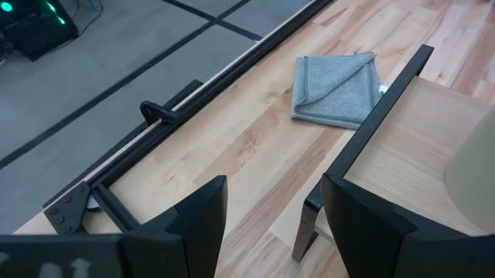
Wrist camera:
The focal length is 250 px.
[request] Looking at the image, is the grey cloth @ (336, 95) situated on the gripper's left or right?
[reply] Confirmed: right.
[request] how far is the grey cloth in front of gripper along the direction its pointing
[reply] I'd say 34.3 cm.
